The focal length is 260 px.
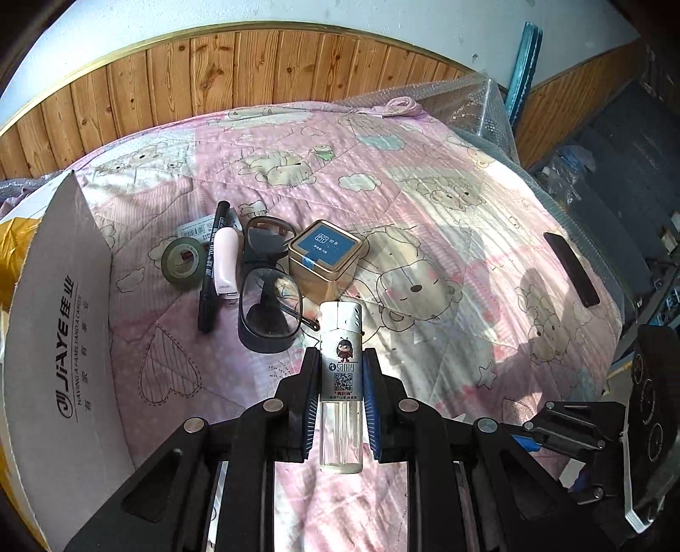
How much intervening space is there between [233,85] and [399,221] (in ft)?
1.54

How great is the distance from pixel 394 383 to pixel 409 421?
0.077 ft

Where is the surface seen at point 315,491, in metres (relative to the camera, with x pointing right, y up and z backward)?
(-0.017, -0.142, -0.142)

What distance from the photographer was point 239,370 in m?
0.18

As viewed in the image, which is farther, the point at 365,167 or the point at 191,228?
the point at 365,167

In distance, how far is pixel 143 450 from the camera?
5.03 inches

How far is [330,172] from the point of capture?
36.1 cm

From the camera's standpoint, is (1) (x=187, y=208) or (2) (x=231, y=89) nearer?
(1) (x=187, y=208)

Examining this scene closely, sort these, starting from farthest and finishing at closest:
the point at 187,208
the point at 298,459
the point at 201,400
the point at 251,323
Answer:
the point at 187,208 → the point at 251,323 → the point at 201,400 → the point at 298,459

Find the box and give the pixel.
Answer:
(63, 322)

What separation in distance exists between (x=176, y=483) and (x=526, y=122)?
5.044 ft

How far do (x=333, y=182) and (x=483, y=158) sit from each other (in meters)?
0.43

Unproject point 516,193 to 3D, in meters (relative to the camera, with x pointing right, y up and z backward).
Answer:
(0.409, 0.220, -0.477)

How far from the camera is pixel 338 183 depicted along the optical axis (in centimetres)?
34.6

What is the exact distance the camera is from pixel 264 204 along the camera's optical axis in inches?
11.62

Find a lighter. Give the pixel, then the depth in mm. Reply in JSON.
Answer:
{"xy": [341, 374], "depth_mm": 109}

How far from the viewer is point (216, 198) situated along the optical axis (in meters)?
0.29

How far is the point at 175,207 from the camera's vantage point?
10.69 inches

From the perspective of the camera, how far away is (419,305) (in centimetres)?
24.9
